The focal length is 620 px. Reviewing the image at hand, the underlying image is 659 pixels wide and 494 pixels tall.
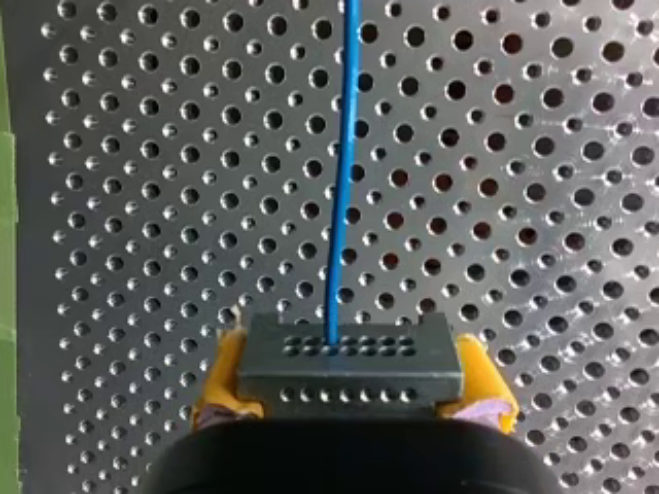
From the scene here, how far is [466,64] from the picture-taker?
264 mm

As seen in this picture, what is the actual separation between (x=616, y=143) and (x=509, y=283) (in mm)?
75

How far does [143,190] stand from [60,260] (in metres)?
0.063

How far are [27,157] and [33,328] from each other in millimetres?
94

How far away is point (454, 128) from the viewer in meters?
0.273

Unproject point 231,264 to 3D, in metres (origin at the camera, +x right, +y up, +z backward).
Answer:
(-0.049, -0.009, -0.309)

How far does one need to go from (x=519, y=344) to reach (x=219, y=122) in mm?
176

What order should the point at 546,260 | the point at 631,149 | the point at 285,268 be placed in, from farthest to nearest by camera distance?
the point at 285,268 → the point at 546,260 → the point at 631,149

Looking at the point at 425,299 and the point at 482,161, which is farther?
the point at 425,299

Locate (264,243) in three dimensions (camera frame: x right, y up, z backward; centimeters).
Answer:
(-3.2, 0.1, -30.7)

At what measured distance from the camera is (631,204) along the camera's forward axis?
0.882 feet

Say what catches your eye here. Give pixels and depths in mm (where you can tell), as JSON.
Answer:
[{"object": "dark grey rectangular connector", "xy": [355, 348]}, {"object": "thin blue cable", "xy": [342, 175]}, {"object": "perforated metal table", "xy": [569, 206], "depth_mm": 272}]

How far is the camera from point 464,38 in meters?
0.265

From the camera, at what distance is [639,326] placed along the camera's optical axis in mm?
280

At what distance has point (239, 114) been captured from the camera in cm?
29.3

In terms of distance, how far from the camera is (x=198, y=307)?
1.047 feet

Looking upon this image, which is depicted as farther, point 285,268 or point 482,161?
point 285,268

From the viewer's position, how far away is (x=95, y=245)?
32.2cm
